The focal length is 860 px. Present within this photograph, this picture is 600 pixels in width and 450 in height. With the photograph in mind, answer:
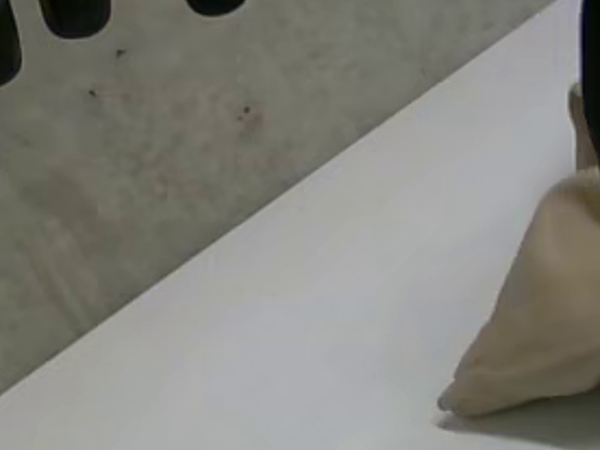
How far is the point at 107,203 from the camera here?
0.670 meters

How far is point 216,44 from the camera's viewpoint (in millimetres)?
714

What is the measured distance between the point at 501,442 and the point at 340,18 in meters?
0.540

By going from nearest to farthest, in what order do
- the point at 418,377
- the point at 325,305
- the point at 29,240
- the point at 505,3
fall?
the point at 418,377 < the point at 325,305 < the point at 29,240 < the point at 505,3

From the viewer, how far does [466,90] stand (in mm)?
774

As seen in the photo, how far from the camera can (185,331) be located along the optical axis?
0.551 m

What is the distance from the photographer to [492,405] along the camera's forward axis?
1.046ft

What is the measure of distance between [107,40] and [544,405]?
466 millimetres

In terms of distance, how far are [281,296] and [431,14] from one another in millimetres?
410

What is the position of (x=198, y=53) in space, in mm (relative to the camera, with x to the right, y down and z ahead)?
(-83, -137, 707)

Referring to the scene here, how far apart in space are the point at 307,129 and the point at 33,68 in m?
0.245

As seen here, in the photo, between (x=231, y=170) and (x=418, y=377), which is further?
(x=231, y=170)

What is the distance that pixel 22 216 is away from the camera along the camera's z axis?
63.3cm

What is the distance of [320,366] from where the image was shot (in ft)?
1.377

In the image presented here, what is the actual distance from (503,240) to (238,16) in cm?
35.5

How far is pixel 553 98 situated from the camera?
63.4 centimetres

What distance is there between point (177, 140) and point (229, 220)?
0.268ft

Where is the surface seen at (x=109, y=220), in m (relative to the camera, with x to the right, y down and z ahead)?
(-0.151, -0.003, 0.672)

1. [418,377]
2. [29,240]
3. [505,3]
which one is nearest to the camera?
[418,377]

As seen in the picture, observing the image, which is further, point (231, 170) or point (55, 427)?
point (231, 170)

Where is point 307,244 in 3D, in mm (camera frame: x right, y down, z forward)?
(5, 14, 596)

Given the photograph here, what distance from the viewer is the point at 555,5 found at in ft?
2.991

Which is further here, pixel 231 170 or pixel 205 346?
pixel 231 170
